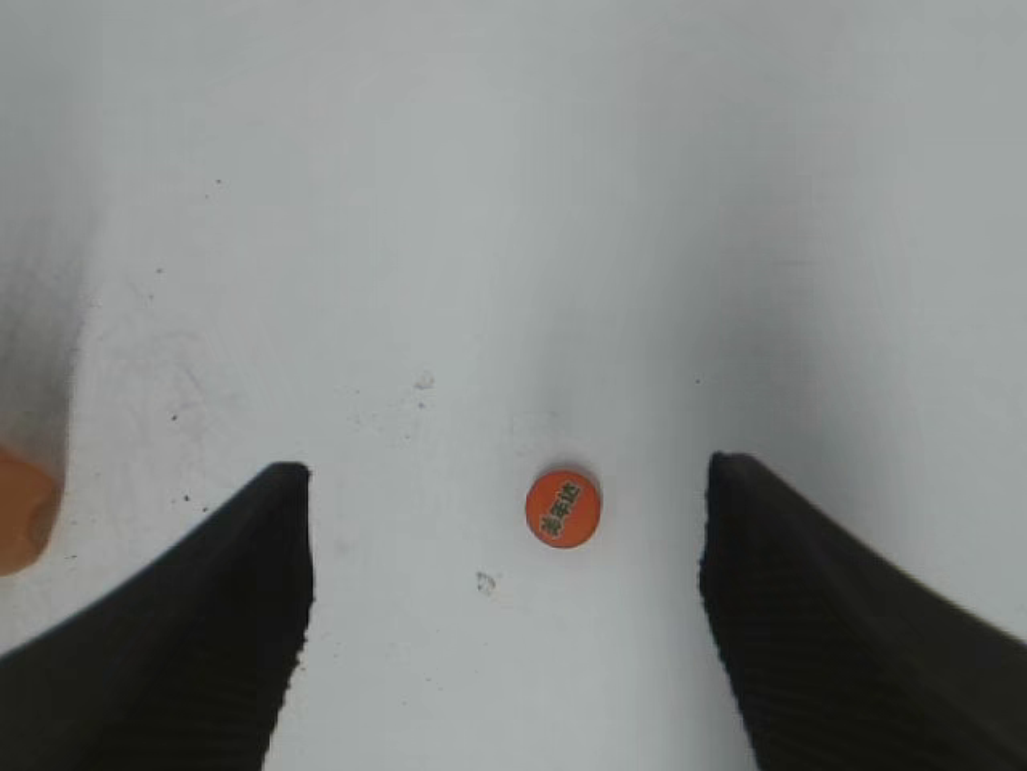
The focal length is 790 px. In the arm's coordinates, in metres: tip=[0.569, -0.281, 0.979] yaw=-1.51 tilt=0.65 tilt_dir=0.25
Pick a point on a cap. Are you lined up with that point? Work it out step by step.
Cap: pixel (560, 505)
Going straight down, the gripper lands at: (570, 520)
Error right in the image ≈ -0.004 m
Error up in the image ≈ 0.006 m
Image right, in the arm's axes = (cos(yaw), sin(yaw)) = (cos(-1.51), sin(-1.51)) = (0.061, -0.998)
Image up, in the arm's axes = (-sin(yaw), cos(yaw)) = (0.998, 0.061)
Move = error right · image right + error up · image up = -0.004 · (0.061, -0.998) + 0.006 · (0.998, 0.061) = (0.006, 0.004) m
Goal = tip + move = (0.569, -0.281) + (0.006, 0.004) = (0.575, -0.277) m
Length of the move = √(0.006² + 0.004²) = 0.007 m
Lined up (within 0.02 m)? 0.007 < 0.02, so yes
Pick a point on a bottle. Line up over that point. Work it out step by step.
Bottle: pixel (24, 511)
Going straight down, the gripper lands at: (570, 520)
Error right in the image ≈ -0.221 m
Error up in the image ≈ 0.007 m
Image right, in the arm's axes = (cos(yaw), sin(yaw)) = (cos(-1.51), sin(-1.51)) = (0.061, -0.998)
Image up, in the arm's axes = (-sin(yaw), cos(yaw)) = (0.998, 0.061)
Move = error right · image right + error up · image up = -0.221 · (0.061, -0.998) + 0.007 · (0.998, 0.061) = (-0.006, 0.221) m
Goal = tip + move = (0.569, -0.281) + (-0.006, 0.221) = (0.563, -0.060) m
Length of the move = √((-0.006)² + 0.221²) = 0.221 m
Already lined up (within 0.02 m)? 0.221 ≥ 0.02, so no
